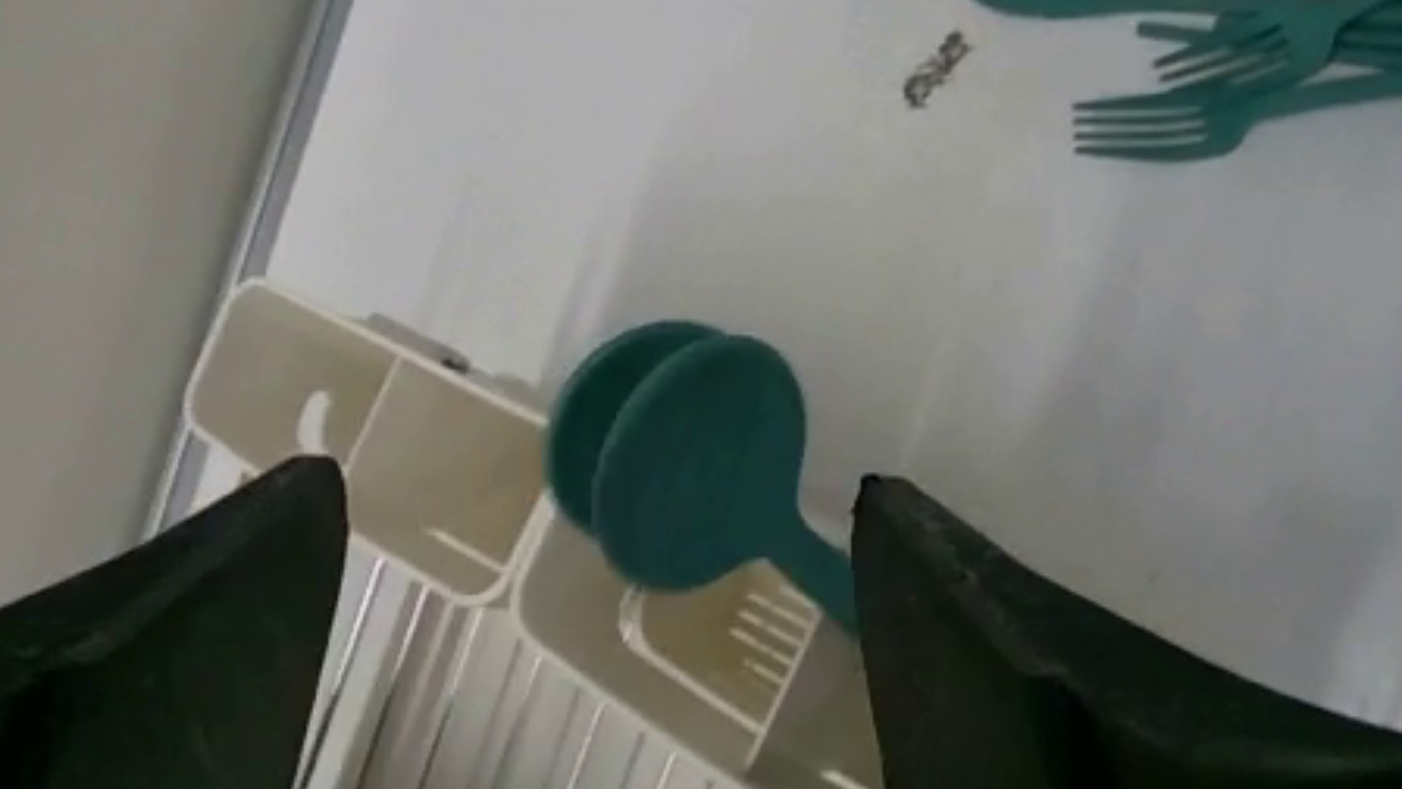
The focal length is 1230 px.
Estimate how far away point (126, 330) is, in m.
0.62
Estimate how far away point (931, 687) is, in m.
0.11
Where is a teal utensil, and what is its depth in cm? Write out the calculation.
Pixel: (699, 461)
Edge pixels: (598, 536), (800, 480)
Span in pixels = √((800 - 598)² + (536 - 480)²) = 210 px
Physical span ≈ 3.8 cm
Distance from the camera = focal length · physical span / span in pixels = 1230 · 3.8 / 210 = 22.3 cm
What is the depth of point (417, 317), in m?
0.55
